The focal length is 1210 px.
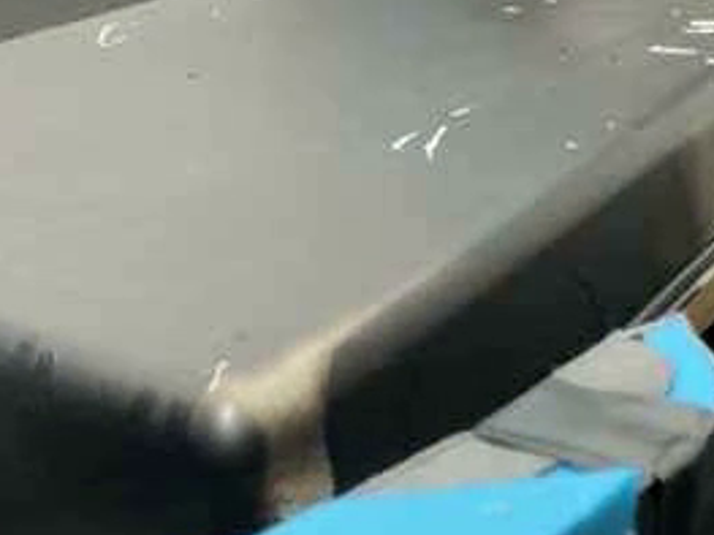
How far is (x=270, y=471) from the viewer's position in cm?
20.9

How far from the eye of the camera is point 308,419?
0.214m

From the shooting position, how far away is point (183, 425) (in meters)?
0.211

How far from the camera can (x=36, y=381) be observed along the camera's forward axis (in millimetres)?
234
